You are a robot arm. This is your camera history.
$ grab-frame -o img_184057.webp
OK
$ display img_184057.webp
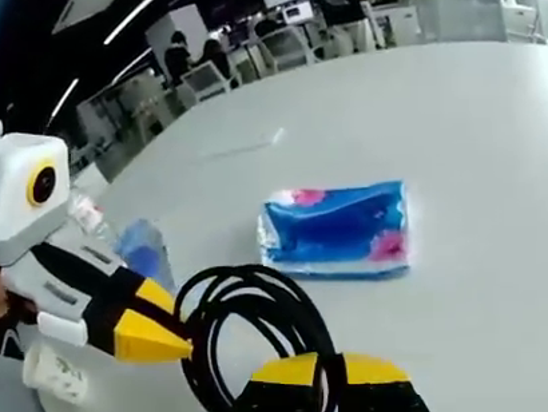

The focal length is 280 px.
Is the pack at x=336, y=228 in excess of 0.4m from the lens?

no

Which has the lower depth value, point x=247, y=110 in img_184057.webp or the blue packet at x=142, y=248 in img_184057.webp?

Closer: the blue packet at x=142, y=248 in img_184057.webp

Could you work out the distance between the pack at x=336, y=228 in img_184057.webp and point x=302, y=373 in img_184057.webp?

Close to 0.170m.

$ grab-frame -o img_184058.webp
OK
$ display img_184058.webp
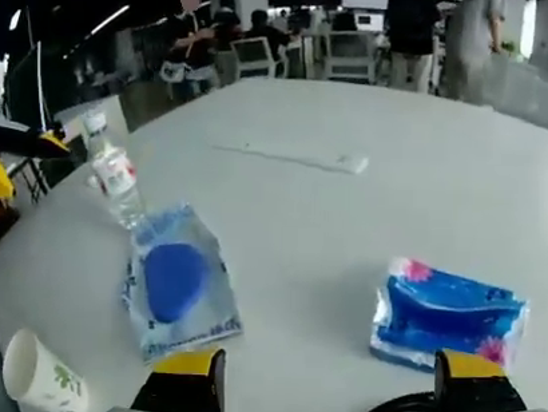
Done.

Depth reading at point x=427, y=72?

I'd estimate 2.150m.

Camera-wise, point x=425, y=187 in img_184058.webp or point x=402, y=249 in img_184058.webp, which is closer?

Going with point x=402, y=249 in img_184058.webp.

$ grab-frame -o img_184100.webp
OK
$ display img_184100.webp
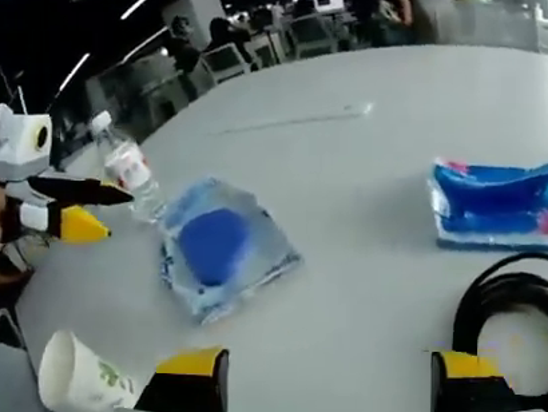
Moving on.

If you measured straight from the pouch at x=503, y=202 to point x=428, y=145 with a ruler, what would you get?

Close to 0.141m.

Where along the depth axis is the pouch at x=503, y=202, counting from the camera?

The pouch at x=503, y=202 sits about 0.180m away.

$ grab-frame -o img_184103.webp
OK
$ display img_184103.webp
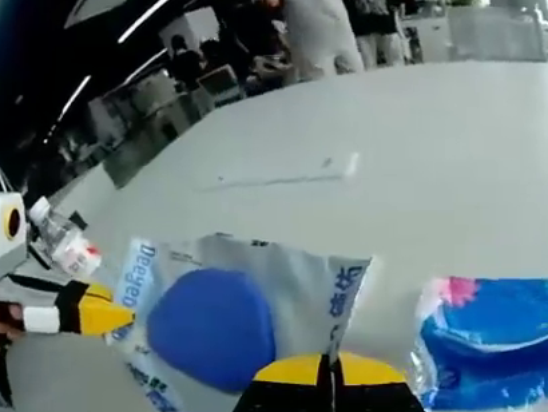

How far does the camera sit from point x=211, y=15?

The camera is 3.710m from point x=211, y=15.

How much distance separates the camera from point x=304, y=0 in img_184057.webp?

2.726m.

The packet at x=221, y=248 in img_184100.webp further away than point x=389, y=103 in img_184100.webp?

no

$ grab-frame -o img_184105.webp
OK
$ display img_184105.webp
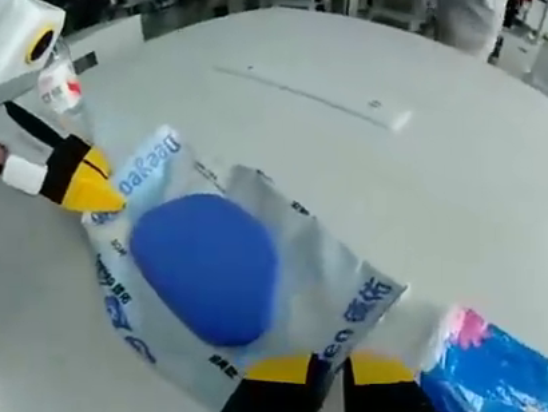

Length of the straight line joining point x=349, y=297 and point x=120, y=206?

I get 0.163m.

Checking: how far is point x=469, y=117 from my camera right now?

0.294m or so.

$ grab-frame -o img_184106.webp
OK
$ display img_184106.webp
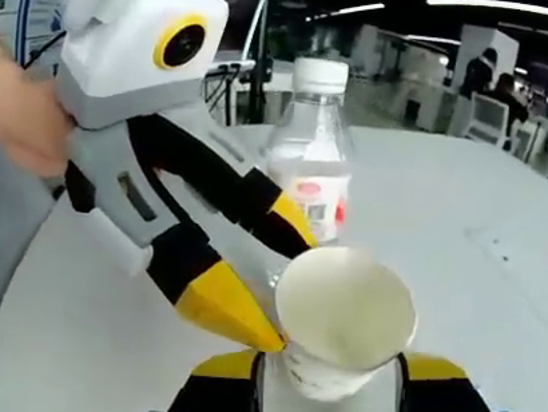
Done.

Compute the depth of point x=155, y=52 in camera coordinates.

0.093m.

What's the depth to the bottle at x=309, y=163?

I'd estimate 0.162m.

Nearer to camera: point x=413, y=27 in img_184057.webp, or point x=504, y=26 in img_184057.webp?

Pretty sure it's point x=504, y=26 in img_184057.webp.

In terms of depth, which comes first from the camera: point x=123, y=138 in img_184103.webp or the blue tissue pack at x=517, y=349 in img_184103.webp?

The blue tissue pack at x=517, y=349 in img_184103.webp is nearer the lens.

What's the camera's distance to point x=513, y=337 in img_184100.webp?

Close to 0.115m.

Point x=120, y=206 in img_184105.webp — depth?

Somewhere near 0.182m.

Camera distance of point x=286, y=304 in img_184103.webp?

About 0.144m.

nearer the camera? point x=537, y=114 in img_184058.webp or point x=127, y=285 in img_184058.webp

Point x=127, y=285 in img_184058.webp.

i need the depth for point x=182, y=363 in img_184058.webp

I'd estimate 0.088m.

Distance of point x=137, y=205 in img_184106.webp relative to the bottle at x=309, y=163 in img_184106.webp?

About 0.097m apart.

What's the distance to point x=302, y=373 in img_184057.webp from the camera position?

Depth: 0.083m.

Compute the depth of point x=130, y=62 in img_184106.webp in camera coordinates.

Maybe 0.088m.

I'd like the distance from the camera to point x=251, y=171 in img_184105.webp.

It's about 0.197m away.

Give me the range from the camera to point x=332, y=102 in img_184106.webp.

0.156m.

